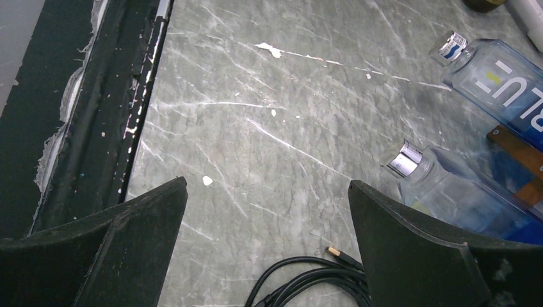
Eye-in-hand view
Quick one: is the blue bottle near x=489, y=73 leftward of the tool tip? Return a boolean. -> False
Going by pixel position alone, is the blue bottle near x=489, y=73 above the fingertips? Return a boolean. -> True
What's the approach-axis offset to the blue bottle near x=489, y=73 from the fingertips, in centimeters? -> 16.7
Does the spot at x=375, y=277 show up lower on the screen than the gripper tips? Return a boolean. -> True
